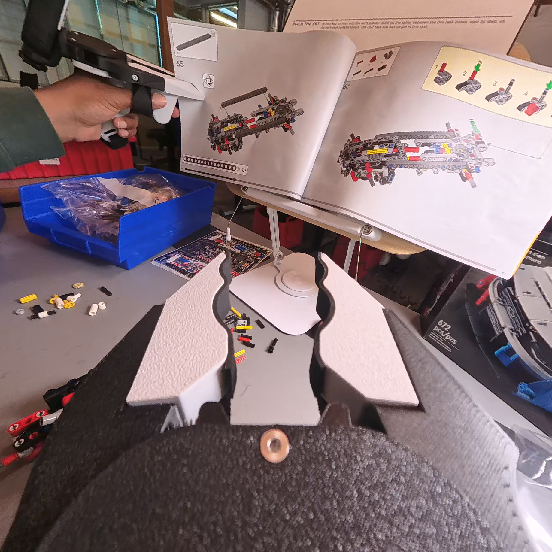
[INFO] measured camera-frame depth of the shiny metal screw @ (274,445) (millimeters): 52
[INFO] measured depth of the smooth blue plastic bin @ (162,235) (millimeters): 469
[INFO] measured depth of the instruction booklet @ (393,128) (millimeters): 266
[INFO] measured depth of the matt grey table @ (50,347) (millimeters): 282
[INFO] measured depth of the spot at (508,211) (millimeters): 233
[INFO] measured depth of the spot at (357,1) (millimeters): 314
